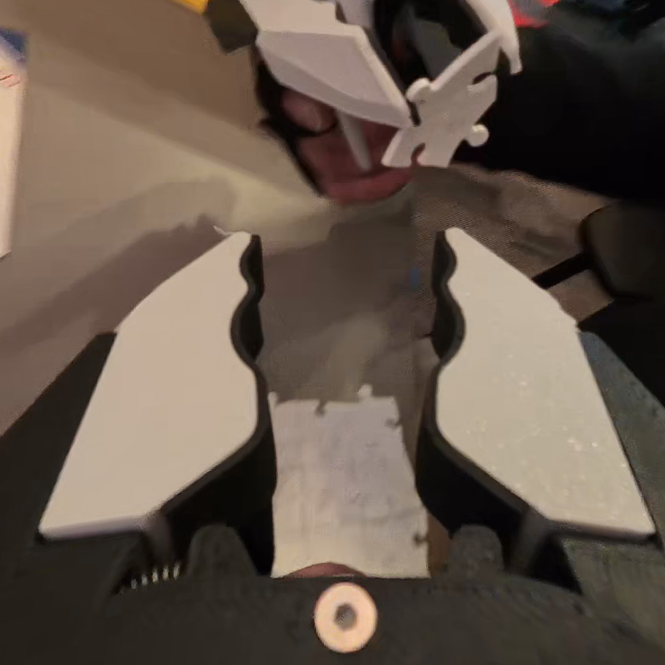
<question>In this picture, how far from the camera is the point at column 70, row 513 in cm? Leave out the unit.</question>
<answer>6.7</answer>
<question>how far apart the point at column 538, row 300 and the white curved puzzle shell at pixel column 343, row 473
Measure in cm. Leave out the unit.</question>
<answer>18.8</answer>
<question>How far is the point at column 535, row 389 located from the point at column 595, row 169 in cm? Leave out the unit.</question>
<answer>30.4</answer>
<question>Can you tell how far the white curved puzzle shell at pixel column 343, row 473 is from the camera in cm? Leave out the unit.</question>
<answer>26.5</answer>
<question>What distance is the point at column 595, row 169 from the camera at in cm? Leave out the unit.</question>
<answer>31.7</answer>
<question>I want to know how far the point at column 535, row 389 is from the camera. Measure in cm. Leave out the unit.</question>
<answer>8.0</answer>
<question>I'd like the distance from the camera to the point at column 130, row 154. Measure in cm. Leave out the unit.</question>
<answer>28.0</answer>
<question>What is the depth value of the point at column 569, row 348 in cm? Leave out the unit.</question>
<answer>8.7</answer>
